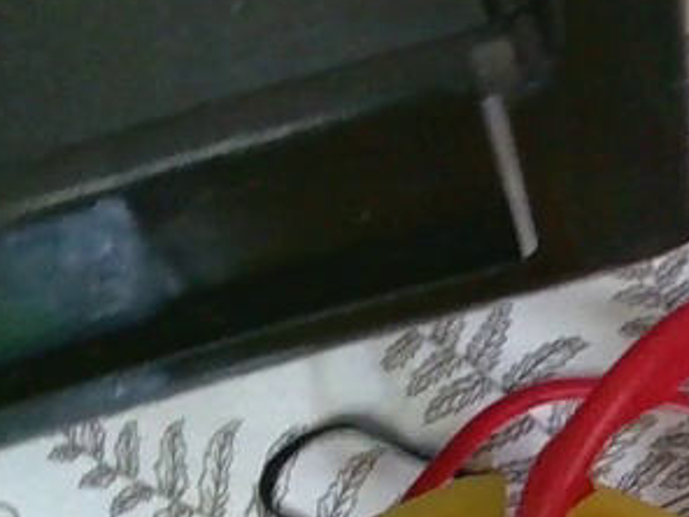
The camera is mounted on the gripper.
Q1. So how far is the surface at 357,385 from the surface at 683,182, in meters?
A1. approx. 0.054 meters

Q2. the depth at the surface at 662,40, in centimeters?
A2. approx. 6.2 centimeters

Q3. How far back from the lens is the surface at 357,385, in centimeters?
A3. approx. 11.3 centimeters

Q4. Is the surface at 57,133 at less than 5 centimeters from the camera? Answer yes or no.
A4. no

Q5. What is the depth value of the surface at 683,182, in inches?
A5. approx. 2.8 inches

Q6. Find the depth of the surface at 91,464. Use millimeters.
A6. approx. 119 millimeters

